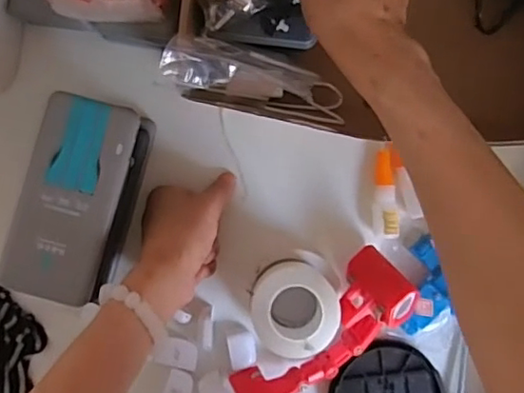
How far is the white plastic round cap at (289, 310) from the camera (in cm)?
45.0
